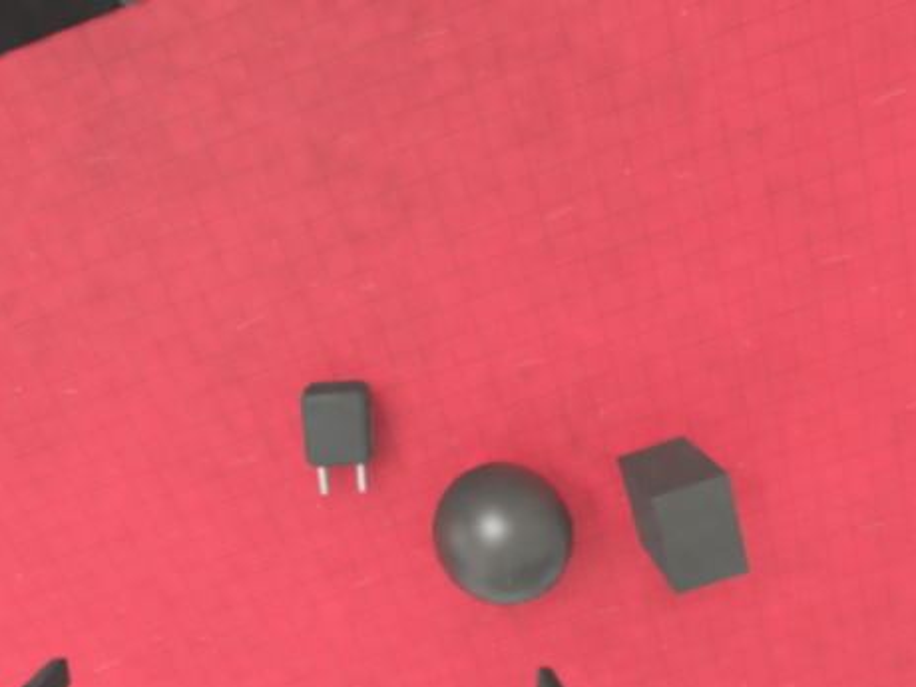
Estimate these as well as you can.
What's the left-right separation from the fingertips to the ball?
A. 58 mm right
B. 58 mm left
A
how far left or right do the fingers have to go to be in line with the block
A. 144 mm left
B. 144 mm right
B
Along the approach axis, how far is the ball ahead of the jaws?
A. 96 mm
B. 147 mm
B
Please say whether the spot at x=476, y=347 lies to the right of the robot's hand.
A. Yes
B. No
A
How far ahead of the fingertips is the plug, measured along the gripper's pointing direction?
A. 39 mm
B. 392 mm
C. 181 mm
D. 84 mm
C
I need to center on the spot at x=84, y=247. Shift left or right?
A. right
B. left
B
